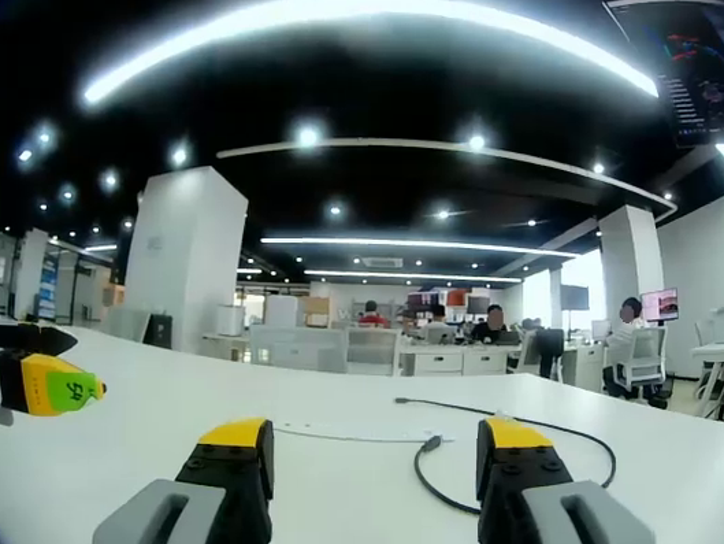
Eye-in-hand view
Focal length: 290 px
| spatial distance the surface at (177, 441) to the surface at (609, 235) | 4.99 metres |
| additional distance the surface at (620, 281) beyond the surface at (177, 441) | 2.62 metres |
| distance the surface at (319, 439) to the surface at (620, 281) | 4.53 metres |
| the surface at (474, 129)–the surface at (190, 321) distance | 3.43 metres |
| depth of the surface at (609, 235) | 3.16 metres |
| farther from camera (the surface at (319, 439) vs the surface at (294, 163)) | the surface at (294, 163) |
